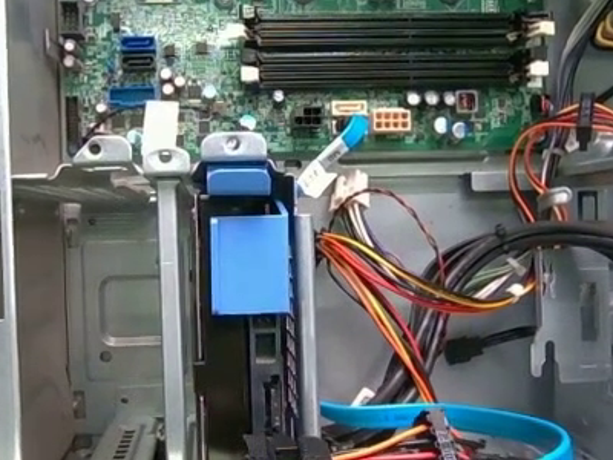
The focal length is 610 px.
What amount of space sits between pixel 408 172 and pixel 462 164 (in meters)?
0.029

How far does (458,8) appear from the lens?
0.316m

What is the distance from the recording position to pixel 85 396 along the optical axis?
300mm

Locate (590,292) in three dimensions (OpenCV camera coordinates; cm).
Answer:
(12.6, 2.8, 28.2)

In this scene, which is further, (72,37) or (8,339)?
(72,37)

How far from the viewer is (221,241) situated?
159mm

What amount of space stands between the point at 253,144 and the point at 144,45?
157 mm

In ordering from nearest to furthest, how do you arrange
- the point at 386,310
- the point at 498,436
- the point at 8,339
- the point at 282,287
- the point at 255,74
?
the point at 8,339, the point at 282,287, the point at 498,436, the point at 386,310, the point at 255,74

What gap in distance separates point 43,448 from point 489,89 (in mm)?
267

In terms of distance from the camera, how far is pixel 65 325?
0.959 ft

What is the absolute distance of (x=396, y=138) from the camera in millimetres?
311

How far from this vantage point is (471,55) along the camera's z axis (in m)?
0.311

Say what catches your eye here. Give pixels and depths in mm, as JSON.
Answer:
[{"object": "disk", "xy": [252, 255], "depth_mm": 161}]

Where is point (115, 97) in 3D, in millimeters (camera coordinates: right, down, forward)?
(-93, -64, 286)

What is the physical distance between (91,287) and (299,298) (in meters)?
0.170

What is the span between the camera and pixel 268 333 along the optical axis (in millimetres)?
166

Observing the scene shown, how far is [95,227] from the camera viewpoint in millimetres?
302

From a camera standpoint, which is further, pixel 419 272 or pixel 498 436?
pixel 419 272
